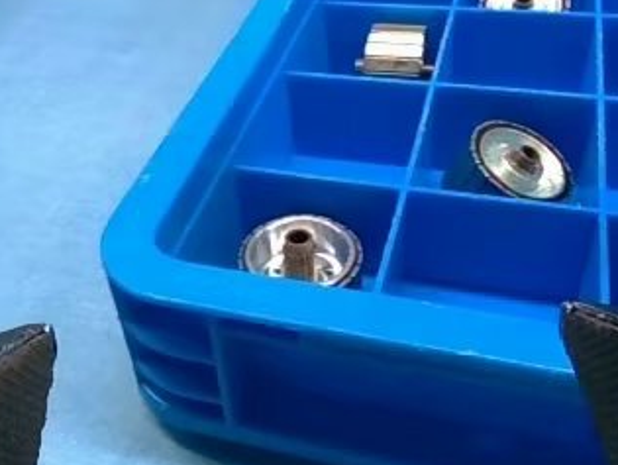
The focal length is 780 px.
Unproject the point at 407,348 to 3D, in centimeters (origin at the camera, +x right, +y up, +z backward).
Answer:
(1.8, -2.2, -14.7)

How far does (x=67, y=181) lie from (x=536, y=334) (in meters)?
0.194

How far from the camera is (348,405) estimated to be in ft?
0.547

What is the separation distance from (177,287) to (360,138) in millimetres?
127

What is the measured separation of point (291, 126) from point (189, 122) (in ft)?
0.228

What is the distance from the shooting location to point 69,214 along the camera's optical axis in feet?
0.880

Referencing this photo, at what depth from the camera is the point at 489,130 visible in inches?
9.47

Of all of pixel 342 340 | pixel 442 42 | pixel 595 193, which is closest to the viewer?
pixel 342 340

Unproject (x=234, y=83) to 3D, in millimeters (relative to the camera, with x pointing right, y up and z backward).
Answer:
(-22, 44, -224)

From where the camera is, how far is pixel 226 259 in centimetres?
22.0

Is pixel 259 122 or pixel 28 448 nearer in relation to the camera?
pixel 28 448

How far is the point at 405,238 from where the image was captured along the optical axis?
223 millimetres

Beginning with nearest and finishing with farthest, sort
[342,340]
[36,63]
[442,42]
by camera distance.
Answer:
[342,340], [442,42], [36,63]

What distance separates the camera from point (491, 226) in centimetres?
21.3

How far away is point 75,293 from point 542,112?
0.157 meters

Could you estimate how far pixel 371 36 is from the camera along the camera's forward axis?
0.282 metres

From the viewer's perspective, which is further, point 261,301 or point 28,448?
point 261,301

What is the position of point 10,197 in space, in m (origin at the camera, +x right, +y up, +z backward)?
(-0.111, 0.013, -0.277)

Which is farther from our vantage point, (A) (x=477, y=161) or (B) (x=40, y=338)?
(A) (x=477, y=161)

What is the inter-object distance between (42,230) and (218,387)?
0.395 ft

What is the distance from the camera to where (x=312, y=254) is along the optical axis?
206mm

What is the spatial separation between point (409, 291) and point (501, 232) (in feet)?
0.106

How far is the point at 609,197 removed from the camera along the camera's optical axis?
259mm
